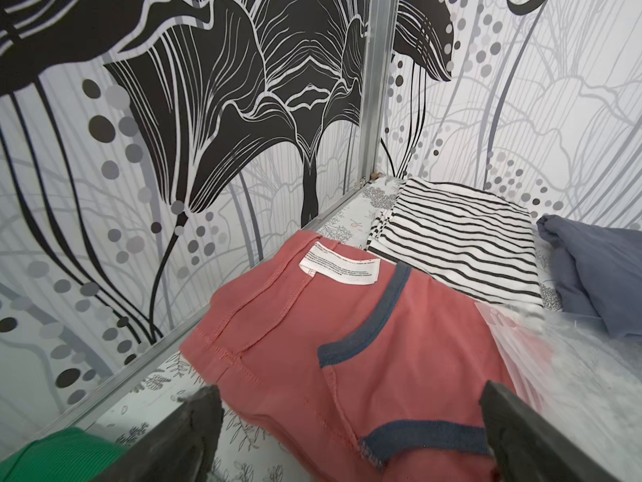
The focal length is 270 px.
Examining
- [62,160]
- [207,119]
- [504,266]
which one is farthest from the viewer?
[504,266]

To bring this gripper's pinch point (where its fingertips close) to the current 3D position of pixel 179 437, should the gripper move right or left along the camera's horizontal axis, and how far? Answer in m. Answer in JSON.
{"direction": "left", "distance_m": 0.047}

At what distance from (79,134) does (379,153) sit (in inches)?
17.45

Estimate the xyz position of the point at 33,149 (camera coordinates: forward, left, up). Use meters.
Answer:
(0.175, 0.166, 0.050)

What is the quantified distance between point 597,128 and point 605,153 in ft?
0.11

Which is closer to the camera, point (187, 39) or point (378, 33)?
point (187, 39)

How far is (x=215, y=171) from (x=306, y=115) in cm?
15.1

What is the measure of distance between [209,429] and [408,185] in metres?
0.43

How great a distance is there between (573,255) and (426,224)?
6.53 inches

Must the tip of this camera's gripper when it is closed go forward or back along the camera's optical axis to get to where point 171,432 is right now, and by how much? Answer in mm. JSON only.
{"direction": "back", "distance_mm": 19}

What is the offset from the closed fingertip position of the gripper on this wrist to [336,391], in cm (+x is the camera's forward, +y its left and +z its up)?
(7.9, -0.1, -3.9)

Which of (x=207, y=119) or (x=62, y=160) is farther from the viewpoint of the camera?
(x=207, y=119)

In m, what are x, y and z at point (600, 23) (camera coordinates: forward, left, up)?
(0.294, -0.335, 0.244)

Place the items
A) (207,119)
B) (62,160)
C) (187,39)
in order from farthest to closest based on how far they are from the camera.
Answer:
(207,119) → (187,39) → (62,160)

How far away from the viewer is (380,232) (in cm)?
34.8

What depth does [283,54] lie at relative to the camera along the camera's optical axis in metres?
0.29

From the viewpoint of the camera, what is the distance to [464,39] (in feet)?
1.22

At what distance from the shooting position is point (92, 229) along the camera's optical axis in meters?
0.21

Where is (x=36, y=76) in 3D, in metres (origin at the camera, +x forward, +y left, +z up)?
(0.165, 0.155, 0.085)

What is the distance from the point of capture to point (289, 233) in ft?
1.37

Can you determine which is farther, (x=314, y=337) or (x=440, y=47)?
(x=440, y=47)

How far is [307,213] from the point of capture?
0.44 meters

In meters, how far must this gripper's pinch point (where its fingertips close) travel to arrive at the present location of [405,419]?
0.10

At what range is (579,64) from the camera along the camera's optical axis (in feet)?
1.04

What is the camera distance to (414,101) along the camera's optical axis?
449 millimetres

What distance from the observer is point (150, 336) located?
0.916ft

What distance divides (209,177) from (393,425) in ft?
0.81
